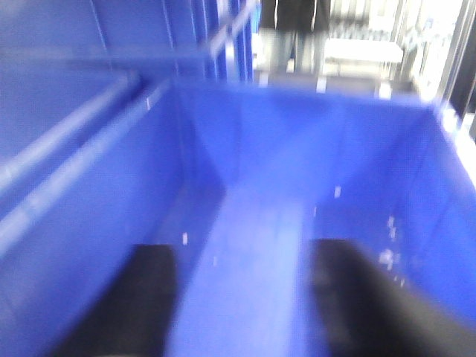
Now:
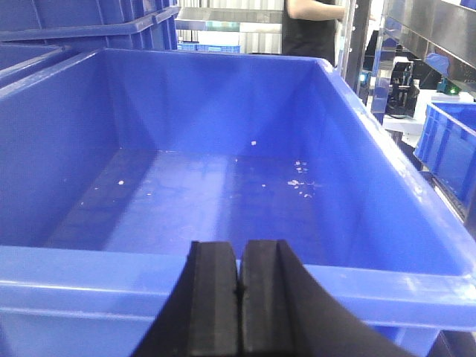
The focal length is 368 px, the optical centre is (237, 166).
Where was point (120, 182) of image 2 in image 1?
[185, 237]
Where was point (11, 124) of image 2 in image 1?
[66, 221]
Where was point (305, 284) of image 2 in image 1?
on the gripper
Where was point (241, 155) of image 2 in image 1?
[321, 202]
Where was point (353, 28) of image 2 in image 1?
[468, 32]
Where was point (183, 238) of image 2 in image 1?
[254, 338]
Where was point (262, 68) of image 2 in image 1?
[360, 111]
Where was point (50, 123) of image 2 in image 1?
[112, 195]
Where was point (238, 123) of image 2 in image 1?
[321, 169]
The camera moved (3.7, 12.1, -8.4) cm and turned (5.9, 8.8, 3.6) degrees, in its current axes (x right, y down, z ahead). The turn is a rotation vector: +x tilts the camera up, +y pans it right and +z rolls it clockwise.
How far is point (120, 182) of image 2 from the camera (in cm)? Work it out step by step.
Same point in image 1: (185, 237)
Lens distortion: small
Corrected for the turn = (185, 237) rotated by (-5.9, -8.8, -3.6) degrees = (130, 286)
Disparity in y = 286 − 182 = 104 px
Pixels from centre = 286 − 166 = 120 px
Depth = (focal length × move down − pixels from centre × move ahead) / disparity = (368 × 12.1 − 120 × (-8.4)) / 104 = (4452.8 − (-1008)) / 104 = 5460.8 / 104 = 52.5 cm
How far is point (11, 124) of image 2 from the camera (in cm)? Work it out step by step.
Same point in image 1: (66, 221)
Lens distortion: small
Corrected for the turn = (66, 221) rotated by (-5.9, -8.8, -3.6) degrees = (-8, 281)
Disparity in y = 281 − 124 = 157 px
Pixels from centre = 281 − 166 = 115 px
Depth = (focal length × move down − pixels from centre × move ahead) / disparity = (368 × 12.1 − 115 × (-8.4)) / 157 = (4452.8 − (-966)) / 157 = 5418.8 / 157 = 34.5 cm
